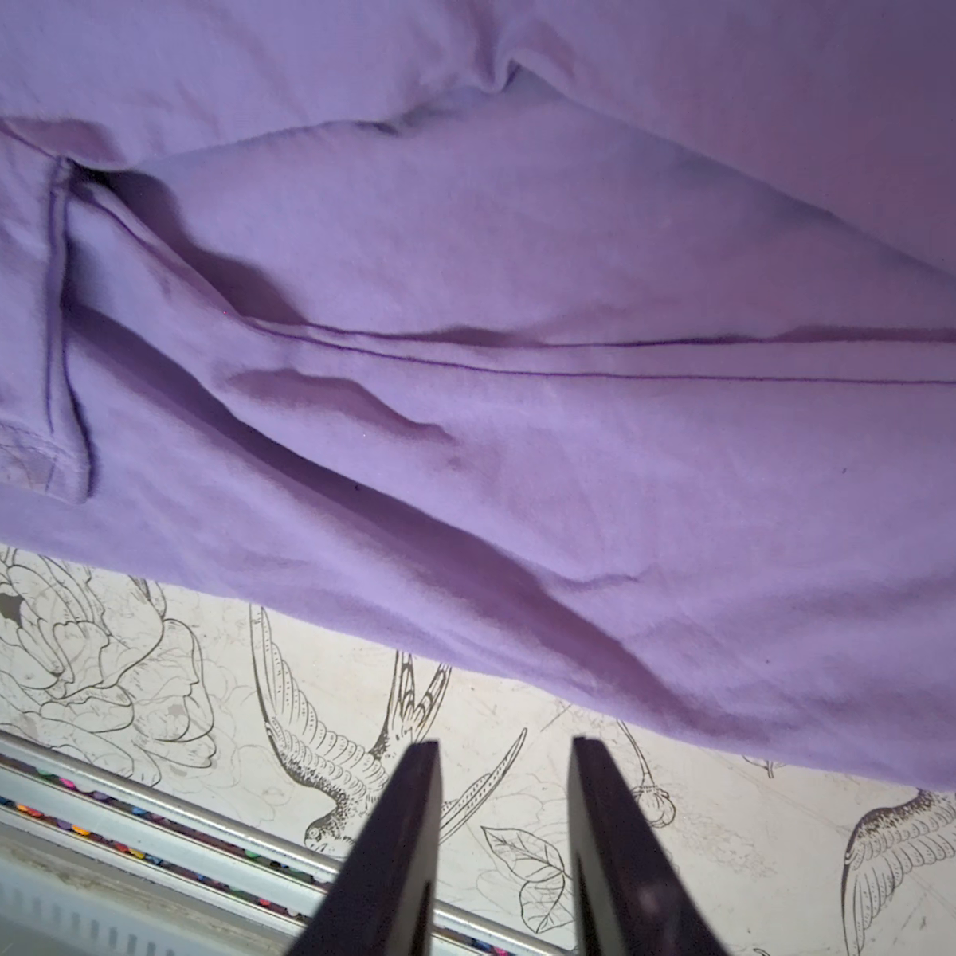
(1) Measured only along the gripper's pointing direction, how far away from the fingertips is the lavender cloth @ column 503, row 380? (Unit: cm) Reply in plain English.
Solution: Measured along the approach axis, the fingertips are short of the lavender cloth by 9.7 cm.
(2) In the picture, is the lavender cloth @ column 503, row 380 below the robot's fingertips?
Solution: No.
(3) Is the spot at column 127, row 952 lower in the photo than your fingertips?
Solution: Yes.
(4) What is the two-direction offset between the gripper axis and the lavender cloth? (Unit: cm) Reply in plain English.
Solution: Getting the TCP in line with the lavender cloth takes 0.2 cm to the left and 3.7 cm up.
